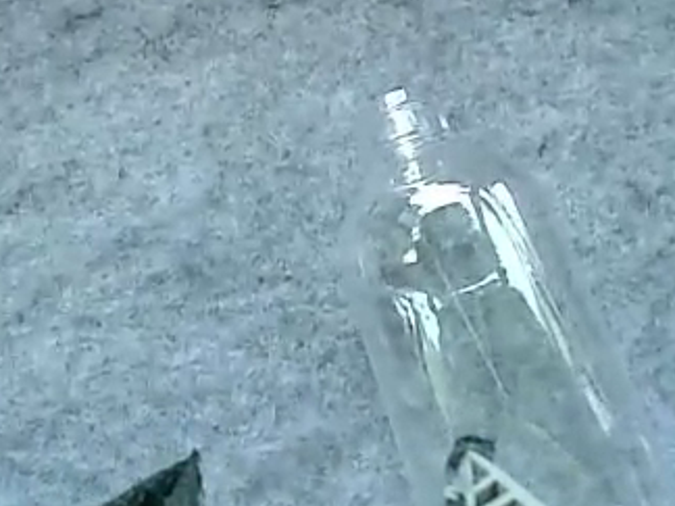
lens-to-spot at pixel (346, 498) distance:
18.1cm.
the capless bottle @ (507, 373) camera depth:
19.5cm.
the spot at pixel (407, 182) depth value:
21.4cm.
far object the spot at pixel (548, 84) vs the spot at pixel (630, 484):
The spot at pixel (548, 84).
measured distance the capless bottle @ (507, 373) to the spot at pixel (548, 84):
7.2cm.
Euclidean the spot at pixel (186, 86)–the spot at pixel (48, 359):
7.3cm.
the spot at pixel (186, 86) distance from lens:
22.3cm.
